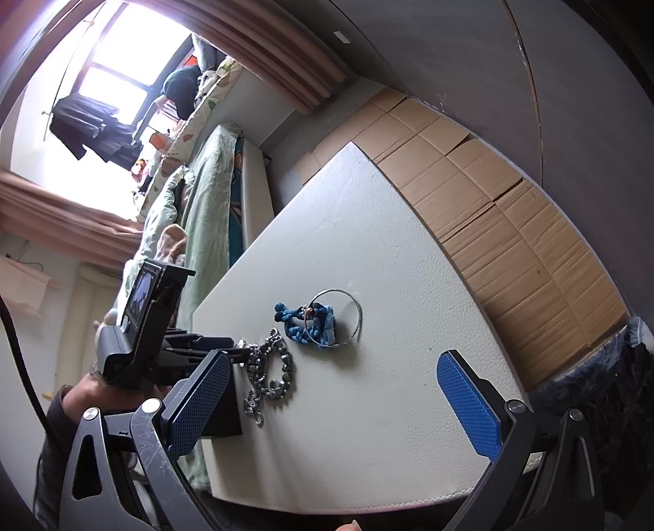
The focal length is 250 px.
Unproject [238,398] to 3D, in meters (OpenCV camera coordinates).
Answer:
(-0.120, 0.153, 0.287)

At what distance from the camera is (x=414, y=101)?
0.848 m

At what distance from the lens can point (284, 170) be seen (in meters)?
1.362

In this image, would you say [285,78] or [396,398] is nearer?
[396,398]

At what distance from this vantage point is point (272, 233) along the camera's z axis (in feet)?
1.117

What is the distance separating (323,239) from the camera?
0.857ft

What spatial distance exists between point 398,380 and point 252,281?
0.800 ft

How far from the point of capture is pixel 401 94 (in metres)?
0.916

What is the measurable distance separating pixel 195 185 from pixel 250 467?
103.9 centimetres

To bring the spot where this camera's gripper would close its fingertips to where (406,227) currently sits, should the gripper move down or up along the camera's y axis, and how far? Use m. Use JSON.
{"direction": "up", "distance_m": 0.080}

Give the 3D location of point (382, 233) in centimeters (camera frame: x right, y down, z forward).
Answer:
(4.4, -4.1, 21.1)

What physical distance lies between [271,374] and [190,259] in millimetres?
499

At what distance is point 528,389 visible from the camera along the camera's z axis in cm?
37.9

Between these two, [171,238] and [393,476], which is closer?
[393,476]

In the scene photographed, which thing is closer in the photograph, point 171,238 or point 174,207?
point 171,238

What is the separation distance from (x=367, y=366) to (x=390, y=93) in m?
1.293

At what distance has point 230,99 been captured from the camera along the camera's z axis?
120.6cm

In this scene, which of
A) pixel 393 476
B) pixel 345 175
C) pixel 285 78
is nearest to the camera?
pixel 393 476

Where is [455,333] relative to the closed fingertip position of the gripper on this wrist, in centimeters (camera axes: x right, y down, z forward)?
(7.8, -0.3, 1.6)

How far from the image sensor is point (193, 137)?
4.337 ft

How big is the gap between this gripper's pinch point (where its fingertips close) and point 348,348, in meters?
0.076

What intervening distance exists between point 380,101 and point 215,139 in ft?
2.878

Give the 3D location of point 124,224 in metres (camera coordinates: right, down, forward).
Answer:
(-1.762, -0.483, 1.569)

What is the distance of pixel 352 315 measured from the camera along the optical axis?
20.9cm

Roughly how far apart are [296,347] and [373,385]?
0.316ft

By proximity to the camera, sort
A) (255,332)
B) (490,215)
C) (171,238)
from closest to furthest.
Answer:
(255,332) < (490,215) < (171,238)

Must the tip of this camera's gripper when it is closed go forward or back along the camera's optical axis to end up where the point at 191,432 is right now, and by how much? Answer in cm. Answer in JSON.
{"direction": "back", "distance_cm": 6.0}
